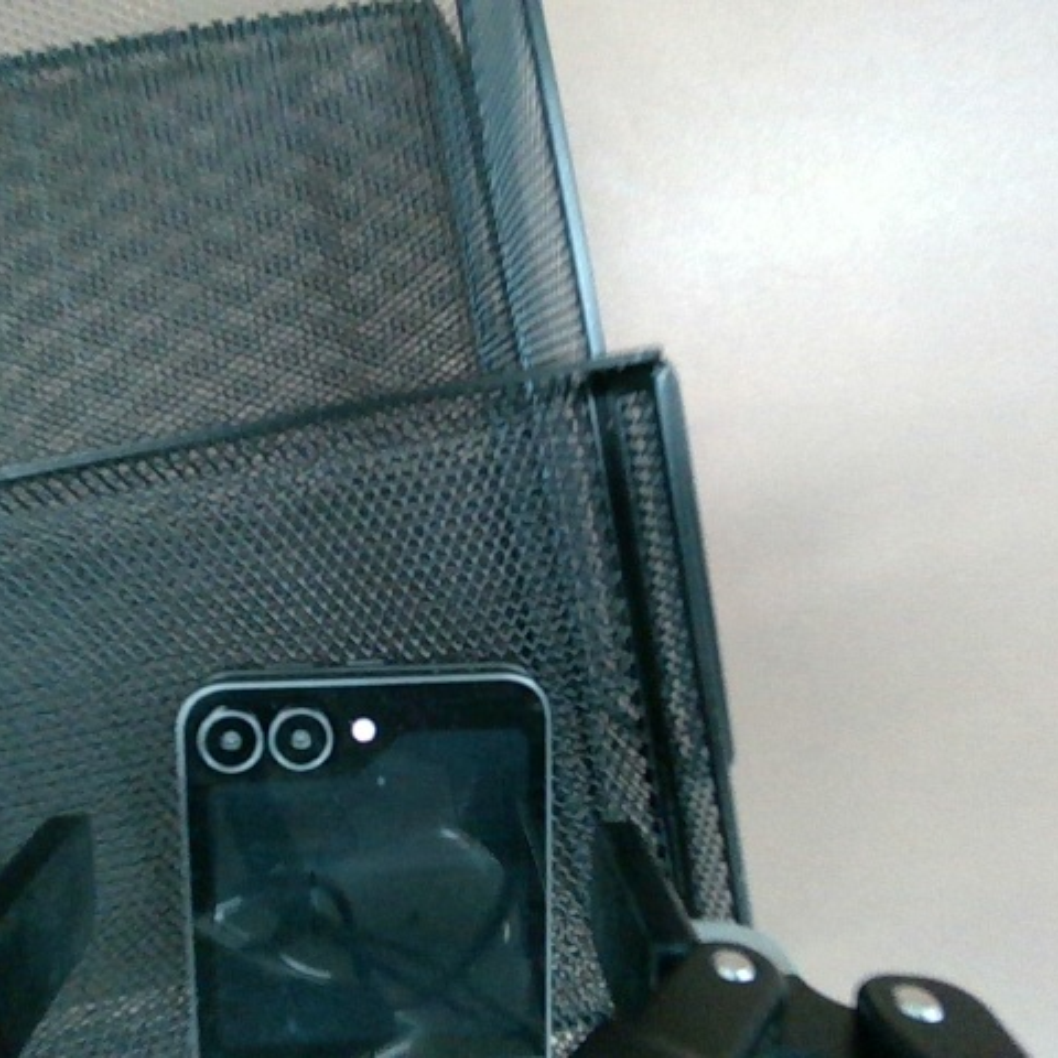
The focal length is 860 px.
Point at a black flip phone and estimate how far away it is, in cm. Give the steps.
Location: (364, 871)
Edges: (190, 864), (545, 864)
Apparent span = 545 − 190 = 355 px
True span ≈ 7.0 cm
Depth = focal length × true span / apparent span = 860 × 7.0 / 355 = 17.0 cm
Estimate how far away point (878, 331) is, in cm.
31.1
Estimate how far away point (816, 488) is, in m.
0.315
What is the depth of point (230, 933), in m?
0.167
